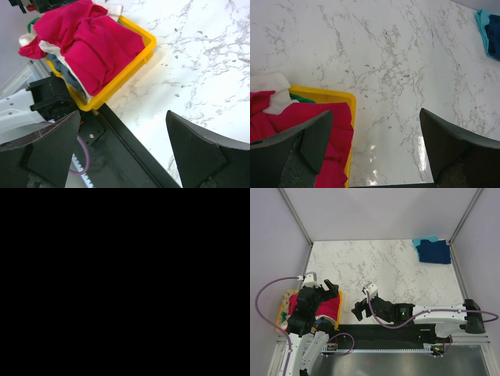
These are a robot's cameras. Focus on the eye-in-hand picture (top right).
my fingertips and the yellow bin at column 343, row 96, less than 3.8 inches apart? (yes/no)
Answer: No.
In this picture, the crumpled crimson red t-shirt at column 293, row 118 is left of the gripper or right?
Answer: Left.
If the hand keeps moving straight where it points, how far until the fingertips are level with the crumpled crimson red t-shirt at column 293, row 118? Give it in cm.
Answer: Approximately 4.0 centimeters.
